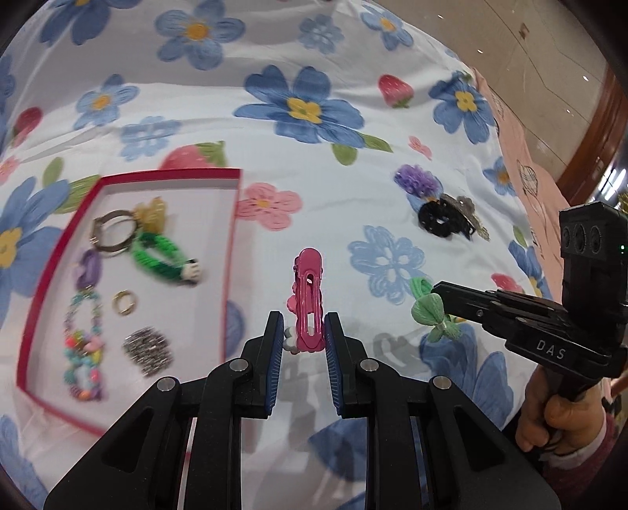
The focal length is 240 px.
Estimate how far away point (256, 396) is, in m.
0.069
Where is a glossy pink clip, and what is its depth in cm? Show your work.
Position in the image: (308, 264)
Endpoints: (306, 248), (309, 352)
Apparent span = √((309 - 306)² + (352 - 248)²) = 104 px
Physical span ≈ 5.6 cm
Distance = focal length × physical span / apparent span = 240 × 5.6 / 104 = 12.9 cm
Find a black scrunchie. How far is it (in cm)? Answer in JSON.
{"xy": [439, 218], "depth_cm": 33.0}
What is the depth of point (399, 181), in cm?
39.0
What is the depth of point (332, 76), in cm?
44.9
